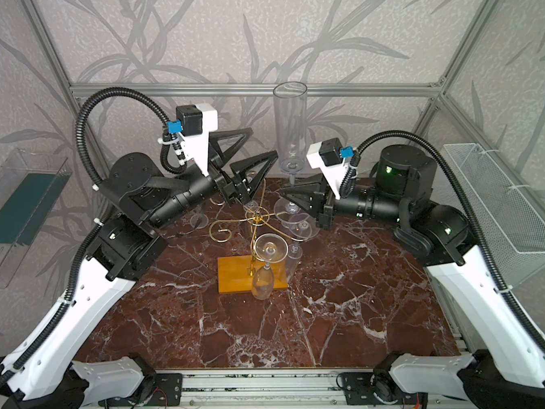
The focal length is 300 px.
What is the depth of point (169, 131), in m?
0.376
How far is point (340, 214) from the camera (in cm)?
49.5
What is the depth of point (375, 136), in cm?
44.5
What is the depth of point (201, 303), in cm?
89.8
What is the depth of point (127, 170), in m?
0.362
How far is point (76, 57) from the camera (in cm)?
89.7
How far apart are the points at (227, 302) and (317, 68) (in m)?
0.778
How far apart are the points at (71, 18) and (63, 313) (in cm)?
81.8
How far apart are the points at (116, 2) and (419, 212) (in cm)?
87.9
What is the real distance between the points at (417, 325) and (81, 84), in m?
1.260
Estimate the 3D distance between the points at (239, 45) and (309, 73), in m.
0.239
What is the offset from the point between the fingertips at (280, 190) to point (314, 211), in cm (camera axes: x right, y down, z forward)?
5.4, 3.6, -2.9
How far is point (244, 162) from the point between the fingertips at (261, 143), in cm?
7.3
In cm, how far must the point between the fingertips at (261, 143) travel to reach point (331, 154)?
10.8
